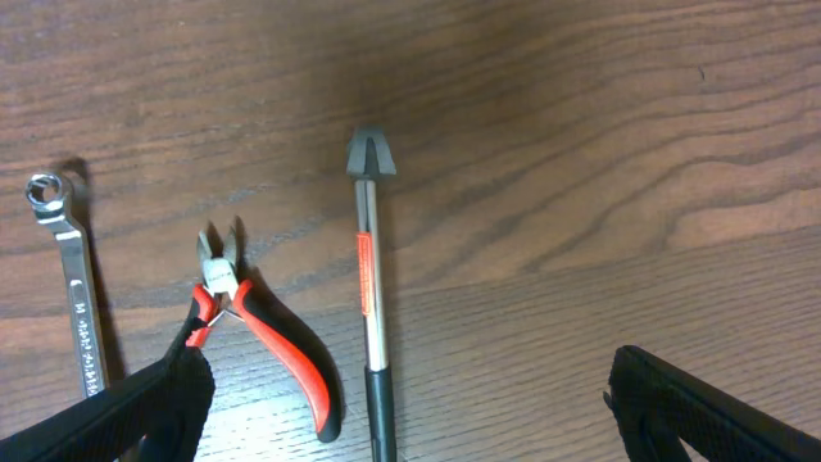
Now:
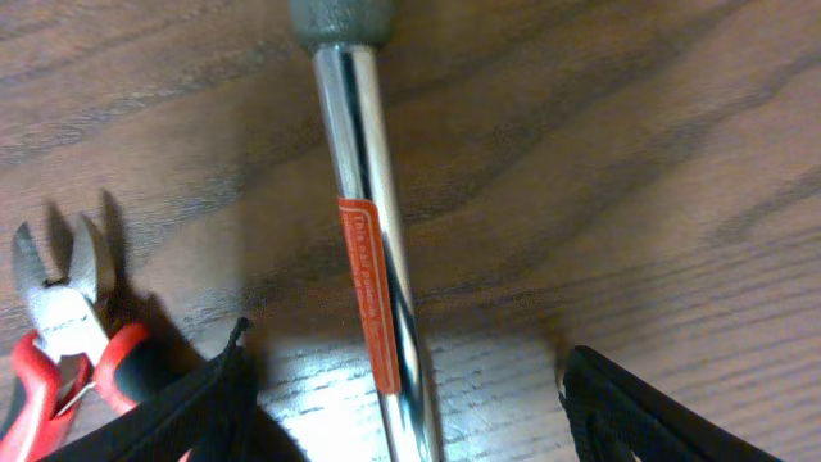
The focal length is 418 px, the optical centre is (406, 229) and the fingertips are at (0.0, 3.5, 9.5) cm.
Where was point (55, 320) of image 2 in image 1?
[214, 274]
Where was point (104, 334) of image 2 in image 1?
[237, 283]
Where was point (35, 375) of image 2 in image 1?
[203, 301]
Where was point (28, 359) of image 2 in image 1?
[200, 293]
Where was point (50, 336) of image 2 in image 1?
[211, 283]
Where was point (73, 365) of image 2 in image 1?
[221, 297]
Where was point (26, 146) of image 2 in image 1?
[206, 203]
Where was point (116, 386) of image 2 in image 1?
[243, 307]
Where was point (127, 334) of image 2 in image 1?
[247, 284]
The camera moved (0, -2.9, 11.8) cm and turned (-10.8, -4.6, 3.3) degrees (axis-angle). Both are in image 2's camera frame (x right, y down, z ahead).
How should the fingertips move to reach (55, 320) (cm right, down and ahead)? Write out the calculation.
Match in image 1: (214, 274)
Lens distortion: small
With the camera's turn undone = (214, 274) rotated by (10.8, 4.6, -3.3) degrees = (255, 204)
Disparity in x = 255 - 55 = 200 px
Pixels from centre = 255 - 406 = -151 px
Depth = (focal length * move right - pixels from centre * move ahead) / disparity = (418 * 0 - (-151) * 11.8) / 200 = (0 - (-1781.8)) / 200 = 1781.8 / 200 = 8.9 cm
Right of the camera = (x - centre x) * depth / focal length = (55 - 406) * 8.9 / 418 = -7.5 cm
Down from the camera = (y - centre y) * depth / focal length = (320 - 229) * 8.9 / 418 = 1.9 cm
From the fingertips = (right, down, depth) - fingertips = (-7.5, 1.9, 8.9) - (0.0, 3.5, 9.5) = (-7.5, -1.6, -0.6) cm
Between the fingers? no
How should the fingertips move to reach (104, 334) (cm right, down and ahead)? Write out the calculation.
Match in image 1: (237, 283)
Lens distortion: small
With the camera's turn undone = (237, 283) rotated by (10.8, 4.6, -3.3) degrees = (277, 212)
Disparity in x = 277 - 104 = 173 px
Pixels from centre = 277 - 406 = -129 px
Depth = (focal length * move right - pixels from centre * move ahead) / disparity = (418 * 0 - (-129) * 11.8) / 173 = (0 - (-1522.2)) / 173 = 1522.2 / 173 = 8.8 cm
Right of the camera = (x - centre x) * depth / focal length = (104 - 406) * 8.8 / 418 = -6.4 cm
Down from the camera = (y - centre y) * depth / focal length = (334 - 229) * 8.8 / 418 = 2.2 cm
From the fingertips = (right, down, depth) - fingertips = (-6.4, 2.2, 8.8) - (0.0, 3.5, 9.5) = (-6.4, -1.3, -0.7) cm
Between the fingers? no
